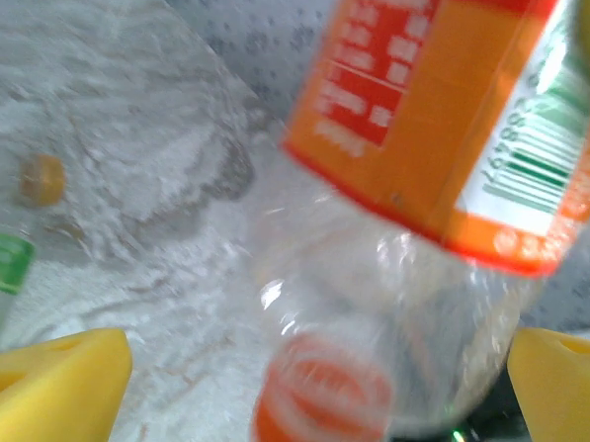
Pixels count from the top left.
- Is the lime-green label located at x=13, y=253 right of the gripper or left of it?
(A) left
(B) right
- A
- Determine the axial distance between the fingertips and the lime-green label located at x=13, y=253.
(A) 26.7 cm
(B) 12.7 cm
- B
